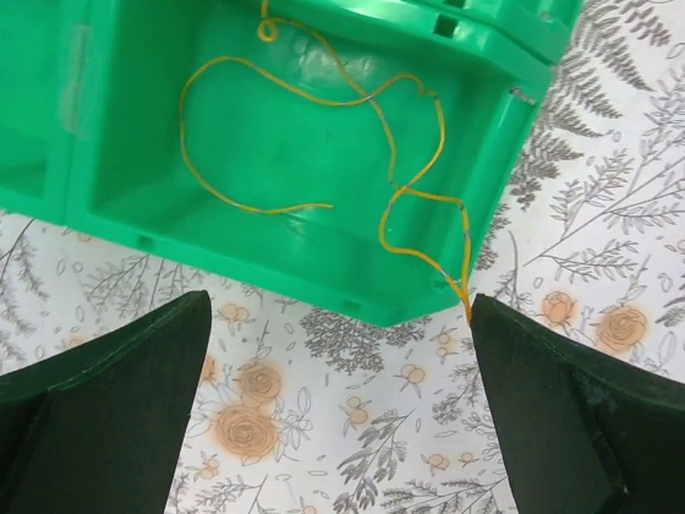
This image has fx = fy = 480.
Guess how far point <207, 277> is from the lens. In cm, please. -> 28.8 centimetres
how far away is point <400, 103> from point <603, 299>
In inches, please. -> 6.3 inches
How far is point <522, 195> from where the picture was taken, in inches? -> 10.1 inches
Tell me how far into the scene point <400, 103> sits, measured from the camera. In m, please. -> 0.244 metres
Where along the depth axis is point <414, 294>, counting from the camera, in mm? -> 218 millimetres
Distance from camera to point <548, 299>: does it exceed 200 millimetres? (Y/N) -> Y
